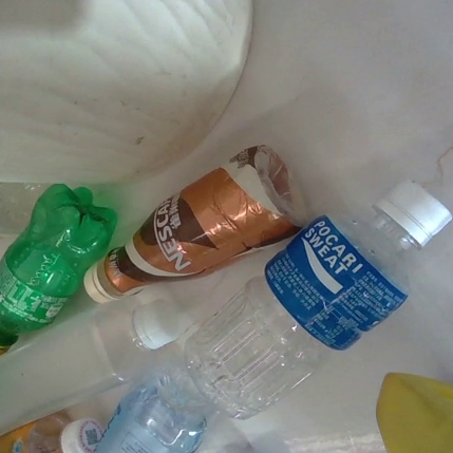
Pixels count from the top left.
Input: From the camera's perspective, is 'to the left of the white cap at (412,208)' a wrong description of where the green bottle at (41,268) is?
(A) no
(B) yes
Output: A
Input: If the image were flipped horizontally, which would be further left, the green bottle at (41,268) or the white cap at (412,208)?
(A) the green bottle
(B) the white cap
Output: B
Input: Suppose a radar at the camera lens pinged once. Would the echo off the green bottle at (41,268) arrive before the echo off the white cap at (412,208)?
(A) yes
(B) no
Output: B
